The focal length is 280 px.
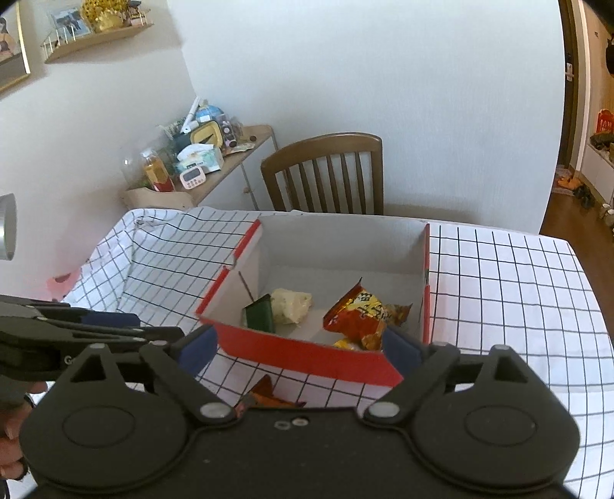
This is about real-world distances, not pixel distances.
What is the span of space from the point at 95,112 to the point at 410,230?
101.7 cm

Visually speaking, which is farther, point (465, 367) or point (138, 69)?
point (138, 69)

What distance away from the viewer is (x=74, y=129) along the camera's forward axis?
62.8cm

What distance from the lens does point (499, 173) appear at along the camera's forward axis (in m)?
0.957

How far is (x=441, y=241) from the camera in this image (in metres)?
0.497

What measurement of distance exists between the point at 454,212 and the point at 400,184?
0.292 m

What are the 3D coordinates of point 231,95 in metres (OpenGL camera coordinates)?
(-0.313, 0.753, -1.114)

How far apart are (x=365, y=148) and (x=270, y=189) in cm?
37.8

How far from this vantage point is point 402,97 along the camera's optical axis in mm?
912

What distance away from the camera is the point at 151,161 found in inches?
30.32

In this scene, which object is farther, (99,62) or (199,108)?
(199,108)

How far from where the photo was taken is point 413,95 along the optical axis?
0.892 meters

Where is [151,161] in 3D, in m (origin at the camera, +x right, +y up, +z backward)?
(-0.470, 0.315, -0.769)

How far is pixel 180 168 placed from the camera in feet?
2.937

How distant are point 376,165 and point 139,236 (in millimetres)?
840

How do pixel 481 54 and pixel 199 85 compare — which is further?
pixel 199 85

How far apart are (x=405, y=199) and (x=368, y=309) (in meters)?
1.018

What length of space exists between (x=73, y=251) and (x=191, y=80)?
934 millimetres

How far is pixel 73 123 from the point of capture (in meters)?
0.617

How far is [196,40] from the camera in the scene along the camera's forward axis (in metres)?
0.935

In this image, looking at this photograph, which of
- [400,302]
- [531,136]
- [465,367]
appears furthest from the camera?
[531,136]

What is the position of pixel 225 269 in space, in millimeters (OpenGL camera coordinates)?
(-109, -10, -400)

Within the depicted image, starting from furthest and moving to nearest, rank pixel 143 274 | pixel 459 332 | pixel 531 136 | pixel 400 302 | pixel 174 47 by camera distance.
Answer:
pixel 174 47
pixel 531 136
pixel 143 274
pixel 400 302
pixel 459 332
